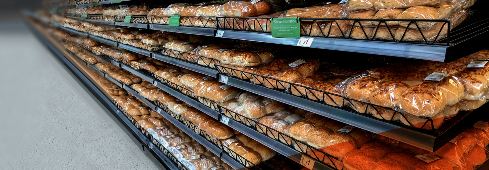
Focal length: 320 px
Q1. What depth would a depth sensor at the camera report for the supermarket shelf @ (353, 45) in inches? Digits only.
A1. 40.7

